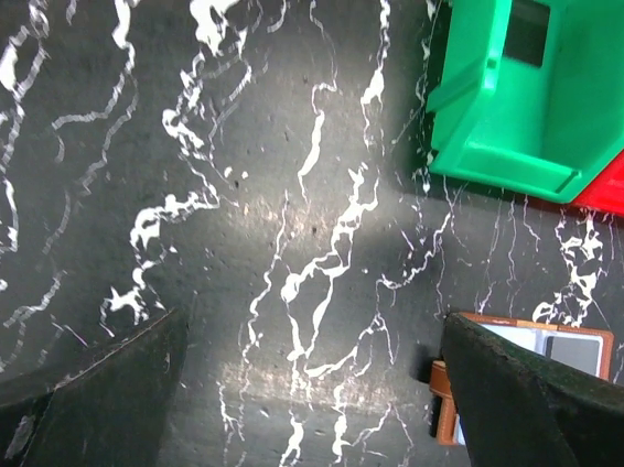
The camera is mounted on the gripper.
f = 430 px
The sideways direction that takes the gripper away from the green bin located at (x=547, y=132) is left.
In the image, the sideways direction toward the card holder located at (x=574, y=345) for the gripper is right.
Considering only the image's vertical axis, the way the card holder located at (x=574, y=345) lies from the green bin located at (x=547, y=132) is down.
